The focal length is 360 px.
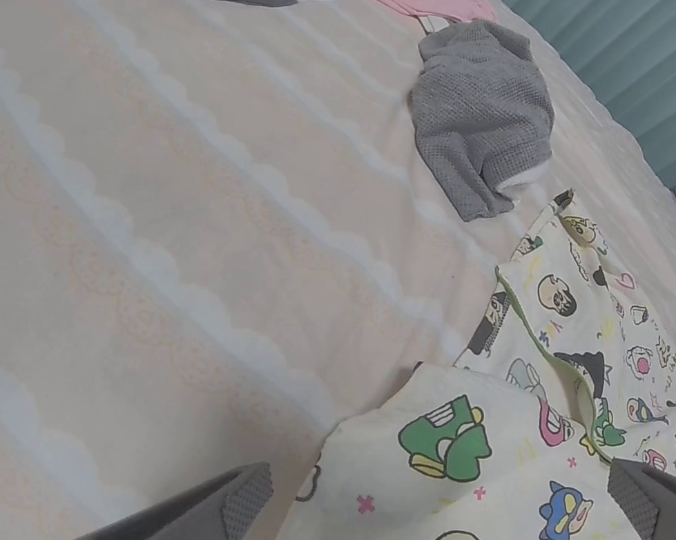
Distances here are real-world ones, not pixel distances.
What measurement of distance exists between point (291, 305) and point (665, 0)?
1607mm

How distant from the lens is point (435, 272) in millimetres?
215

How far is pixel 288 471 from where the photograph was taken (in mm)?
130

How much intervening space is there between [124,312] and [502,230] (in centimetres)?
26.4

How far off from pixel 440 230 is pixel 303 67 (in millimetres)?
164

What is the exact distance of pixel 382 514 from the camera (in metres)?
0.131

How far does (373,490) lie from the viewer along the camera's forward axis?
0.445 ft

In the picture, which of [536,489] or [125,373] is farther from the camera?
[536,489]

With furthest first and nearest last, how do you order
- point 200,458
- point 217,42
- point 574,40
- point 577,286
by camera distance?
1. point 574,40
2. point 577,286
3. point 217,42
4. point 200,458

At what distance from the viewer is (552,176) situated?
1.204ft

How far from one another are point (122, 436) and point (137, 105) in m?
0.164

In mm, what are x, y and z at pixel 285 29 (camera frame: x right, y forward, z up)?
(-54, 279, 202)

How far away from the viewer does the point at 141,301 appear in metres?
0.141

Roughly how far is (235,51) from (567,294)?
1.048 feet

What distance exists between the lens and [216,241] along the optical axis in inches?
6.60

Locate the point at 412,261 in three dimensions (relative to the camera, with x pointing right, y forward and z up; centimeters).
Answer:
(4.4, 21.2, 0.5)

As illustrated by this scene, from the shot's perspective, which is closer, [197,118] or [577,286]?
[197,118]

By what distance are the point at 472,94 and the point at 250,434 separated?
0.260 meters

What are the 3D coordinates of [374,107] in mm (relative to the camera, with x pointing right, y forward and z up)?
(24, 273, 129)

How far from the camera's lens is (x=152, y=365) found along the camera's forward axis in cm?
13.1

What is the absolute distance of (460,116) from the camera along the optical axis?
0.250 metres

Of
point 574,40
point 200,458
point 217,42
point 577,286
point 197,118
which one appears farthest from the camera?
point 574,40

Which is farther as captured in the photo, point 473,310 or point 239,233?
point 473,310
